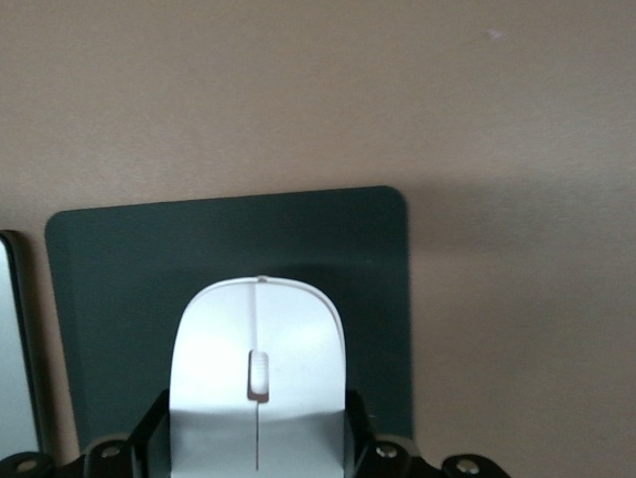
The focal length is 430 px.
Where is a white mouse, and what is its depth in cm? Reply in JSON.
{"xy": [257, 367], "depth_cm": 13.1}
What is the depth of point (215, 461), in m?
0.13
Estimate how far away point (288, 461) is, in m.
0.13
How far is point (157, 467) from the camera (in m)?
0.13
